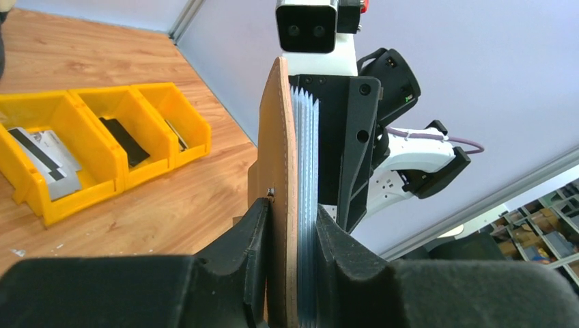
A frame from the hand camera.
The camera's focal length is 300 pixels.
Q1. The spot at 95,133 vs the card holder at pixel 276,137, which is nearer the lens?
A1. The card holder at pixel 276,137, by the look of it.

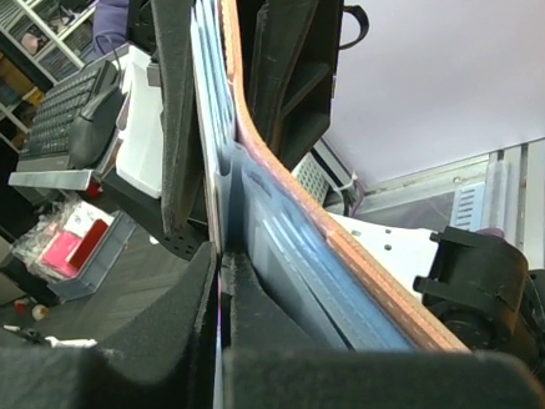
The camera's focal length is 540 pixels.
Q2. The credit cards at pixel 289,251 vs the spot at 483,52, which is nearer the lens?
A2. The credit cards at pixel 289,251, by the look of it.

